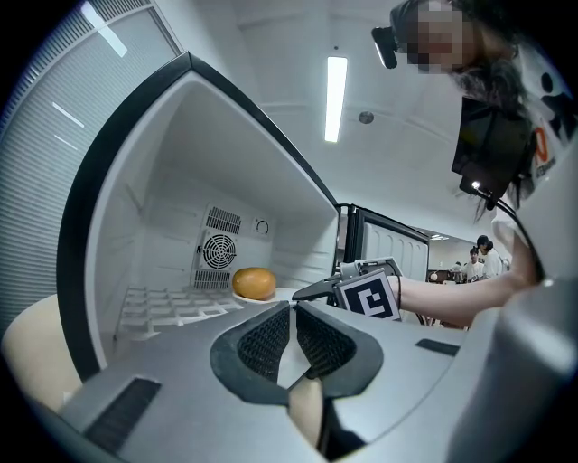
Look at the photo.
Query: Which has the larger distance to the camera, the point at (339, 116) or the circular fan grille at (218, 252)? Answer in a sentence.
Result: Depth comparison of the point at (339, 116) and the circular fan grille at (218, 252): the farther is the point at (339, 116).
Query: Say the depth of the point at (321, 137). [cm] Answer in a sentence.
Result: The camera depth at the point at (321, 137) is 215.6 centimetres.
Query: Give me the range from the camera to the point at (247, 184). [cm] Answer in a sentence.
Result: In camera coordinates, the point at (247, 184) has a depth of 23.8 centimetres.
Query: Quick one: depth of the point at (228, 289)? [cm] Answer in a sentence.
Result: The range from the camera to the point at (228, 289) is 29.3 centimetres.
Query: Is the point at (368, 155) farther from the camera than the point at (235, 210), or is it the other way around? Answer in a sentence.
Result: Comparing the point at (235, 210) and the point at (368, 155), the more distant object is the point at (368, 155).
